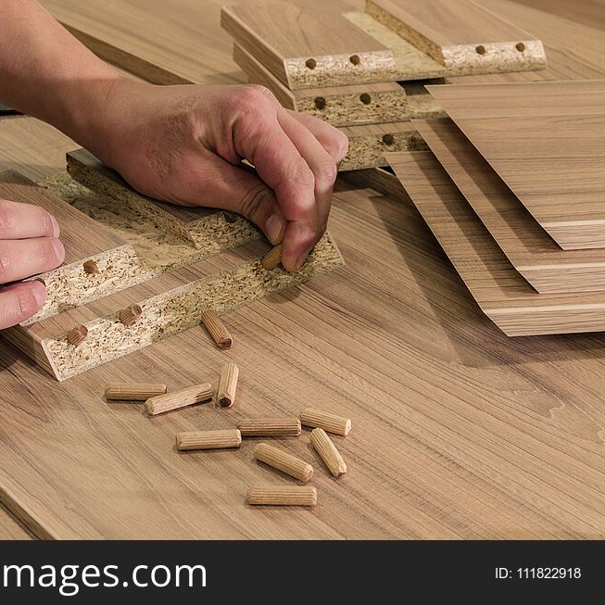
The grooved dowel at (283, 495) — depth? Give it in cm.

59.6 cm

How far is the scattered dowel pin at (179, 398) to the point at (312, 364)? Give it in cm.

7.1 cm

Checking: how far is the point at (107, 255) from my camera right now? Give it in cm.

68.5 cm

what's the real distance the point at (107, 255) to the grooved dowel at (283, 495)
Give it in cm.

16.1 cm

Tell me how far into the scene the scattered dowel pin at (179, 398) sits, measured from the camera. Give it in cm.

64.1 cm

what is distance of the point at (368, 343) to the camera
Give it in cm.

68.0 cm

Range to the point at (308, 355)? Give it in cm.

67.3 cm

